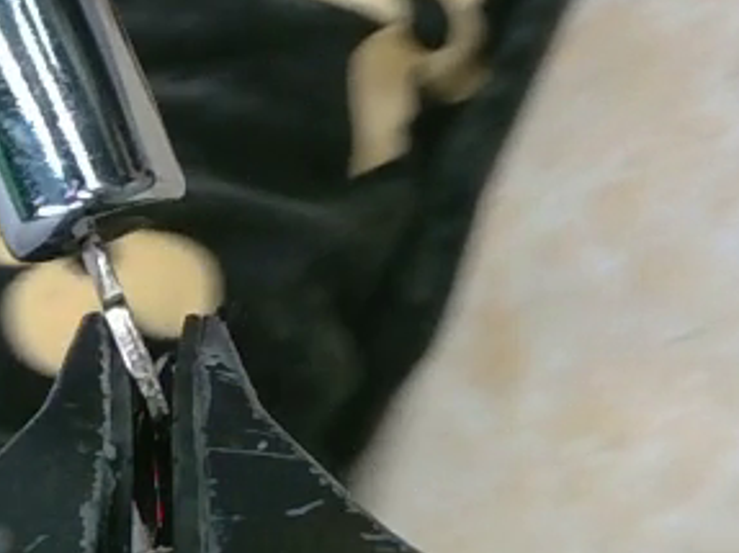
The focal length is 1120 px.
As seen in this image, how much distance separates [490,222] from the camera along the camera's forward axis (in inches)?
21.03

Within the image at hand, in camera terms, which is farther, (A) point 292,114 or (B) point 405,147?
(B) point 405,147

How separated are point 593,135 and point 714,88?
57mm

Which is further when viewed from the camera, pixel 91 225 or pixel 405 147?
pixel 405 147

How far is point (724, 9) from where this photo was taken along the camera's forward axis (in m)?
0.483

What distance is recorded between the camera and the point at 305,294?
1.553ft

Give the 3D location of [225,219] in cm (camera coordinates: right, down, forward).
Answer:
(-6.0, -2.3, 45.5)

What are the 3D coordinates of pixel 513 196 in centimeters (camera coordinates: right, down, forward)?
(6.4, -3.7, 53.1)

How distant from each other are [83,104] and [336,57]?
38.1cm

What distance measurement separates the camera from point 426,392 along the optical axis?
52.4cm

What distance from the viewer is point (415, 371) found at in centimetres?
53.2

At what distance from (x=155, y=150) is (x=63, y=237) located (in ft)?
0.044

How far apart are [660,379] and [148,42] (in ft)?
0.791

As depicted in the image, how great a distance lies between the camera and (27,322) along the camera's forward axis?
439 millimetres

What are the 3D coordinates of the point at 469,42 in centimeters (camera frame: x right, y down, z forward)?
(4.6, -11.1, 53.8)

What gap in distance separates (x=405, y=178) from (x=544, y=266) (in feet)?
0.242

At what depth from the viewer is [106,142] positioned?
110mm

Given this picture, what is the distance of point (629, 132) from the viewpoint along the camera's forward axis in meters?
0.495

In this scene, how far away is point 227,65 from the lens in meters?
0.464

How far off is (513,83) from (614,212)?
0.314 ft

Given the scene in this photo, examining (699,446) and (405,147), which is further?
(405,147)

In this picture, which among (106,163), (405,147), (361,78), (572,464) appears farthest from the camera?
(405,147)

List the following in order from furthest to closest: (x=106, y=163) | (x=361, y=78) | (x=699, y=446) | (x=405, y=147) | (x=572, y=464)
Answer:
1. (x=405, y=147)
2. (x=361, y=78)
3. (x=572, y=464)
4. (x=699, y=446)
5. (x=106, y=163)
